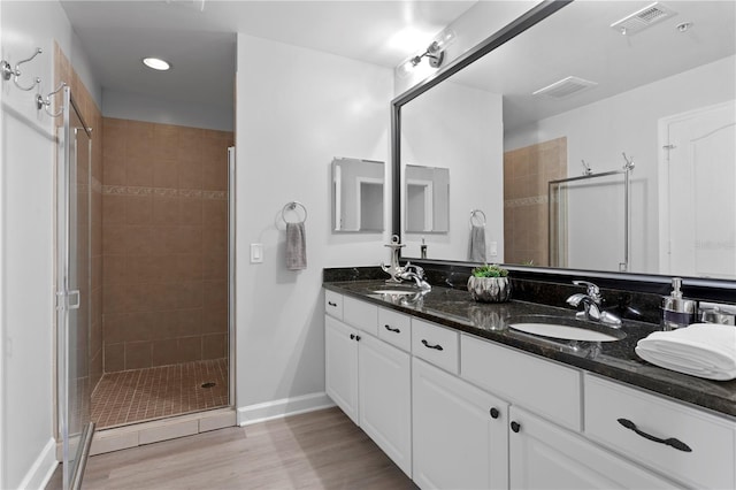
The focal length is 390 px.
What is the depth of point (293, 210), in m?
2.602
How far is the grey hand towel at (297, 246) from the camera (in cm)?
252.5
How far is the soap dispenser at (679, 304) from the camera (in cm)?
121.3
